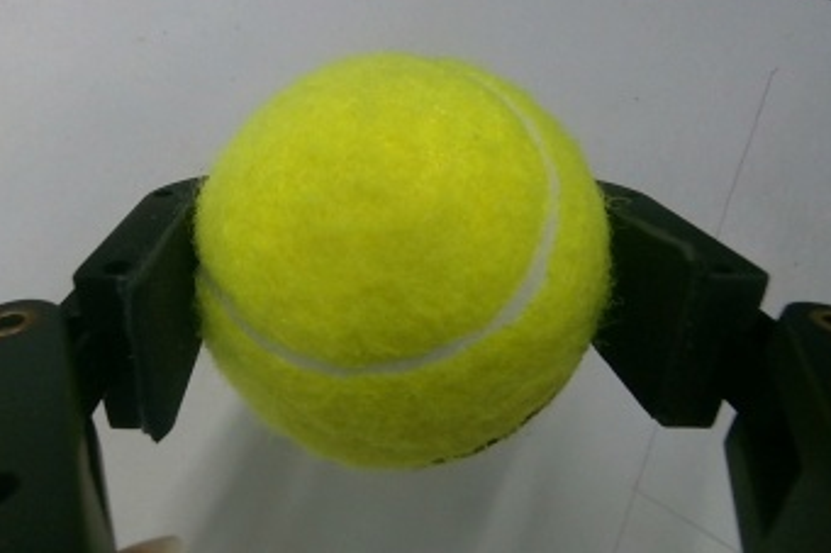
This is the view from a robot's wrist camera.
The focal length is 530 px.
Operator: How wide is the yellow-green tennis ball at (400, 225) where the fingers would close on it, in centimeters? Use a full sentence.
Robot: Edge to edge, the yellow-green tennis ball at (400, 225) spans 6.6 cm.
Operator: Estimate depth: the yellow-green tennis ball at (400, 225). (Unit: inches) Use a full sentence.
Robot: Seen from the camera, the yellow-green tennis ball at (400, 225) lies at a depth of 2.9 in.
